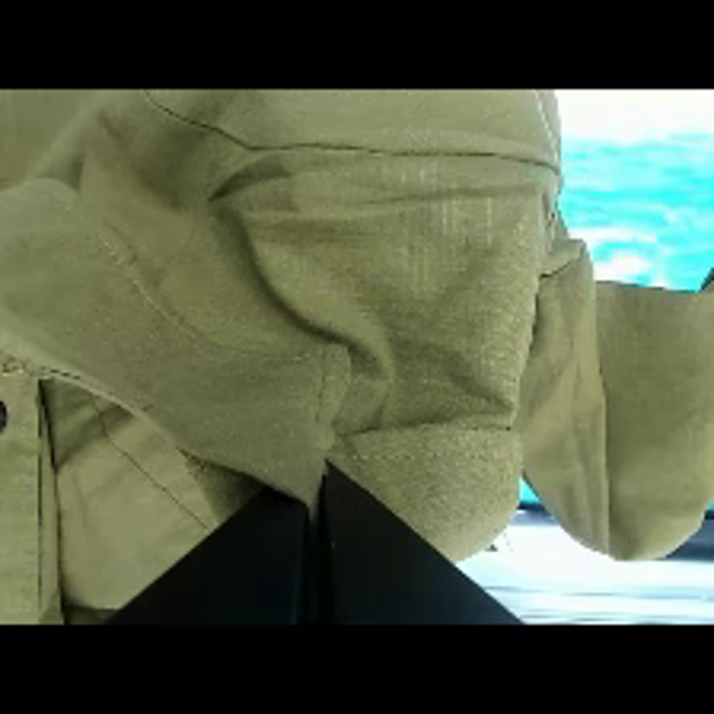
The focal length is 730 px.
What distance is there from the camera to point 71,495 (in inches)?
14.33

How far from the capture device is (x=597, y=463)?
0.341 metres

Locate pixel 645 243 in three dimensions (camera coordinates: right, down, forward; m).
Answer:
(0.146, -0.067, 0.319)

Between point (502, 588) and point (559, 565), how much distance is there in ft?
0.102

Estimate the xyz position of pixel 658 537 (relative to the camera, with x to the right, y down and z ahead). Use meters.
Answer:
(0.162, 0.066, 0.340)

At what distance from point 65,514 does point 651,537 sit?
28.3 cm

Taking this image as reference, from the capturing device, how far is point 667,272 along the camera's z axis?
32.1 cm

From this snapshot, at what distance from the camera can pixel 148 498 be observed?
36.8 cm

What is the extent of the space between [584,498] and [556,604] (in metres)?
0.067

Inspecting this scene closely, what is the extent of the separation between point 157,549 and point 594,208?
26.6cm

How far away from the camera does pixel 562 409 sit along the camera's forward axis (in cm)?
34.0

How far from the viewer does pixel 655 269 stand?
0.322m

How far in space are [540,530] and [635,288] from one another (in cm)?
12.7

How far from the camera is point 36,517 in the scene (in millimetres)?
352

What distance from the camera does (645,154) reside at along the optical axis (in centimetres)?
30.9

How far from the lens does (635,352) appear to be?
0.326 m

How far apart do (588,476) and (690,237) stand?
11.5 centimetres

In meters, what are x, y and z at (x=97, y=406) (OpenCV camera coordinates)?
(-0.104, 0.005, 0.356)
